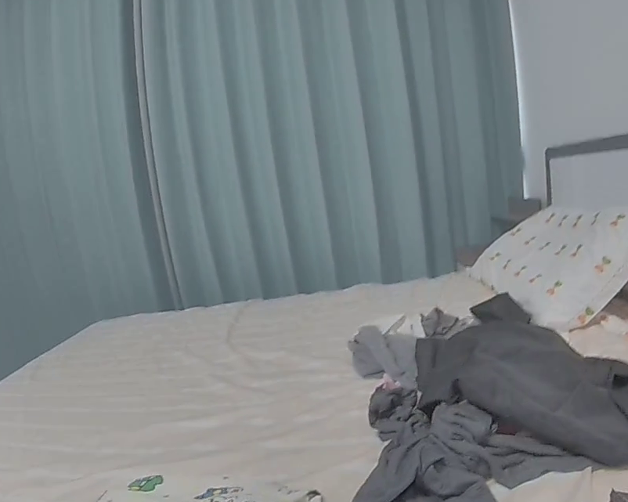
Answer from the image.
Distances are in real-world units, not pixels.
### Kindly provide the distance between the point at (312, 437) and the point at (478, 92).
Around 1.66 meters.

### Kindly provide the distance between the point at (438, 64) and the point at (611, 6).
Around 0.91 meters.

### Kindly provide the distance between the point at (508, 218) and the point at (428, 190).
Around 0.39 meters.

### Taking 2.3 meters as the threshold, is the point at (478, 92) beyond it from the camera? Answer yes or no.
No.

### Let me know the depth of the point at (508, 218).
Around 1.66 meters.

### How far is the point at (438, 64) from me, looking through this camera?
Around 1.70 meters.

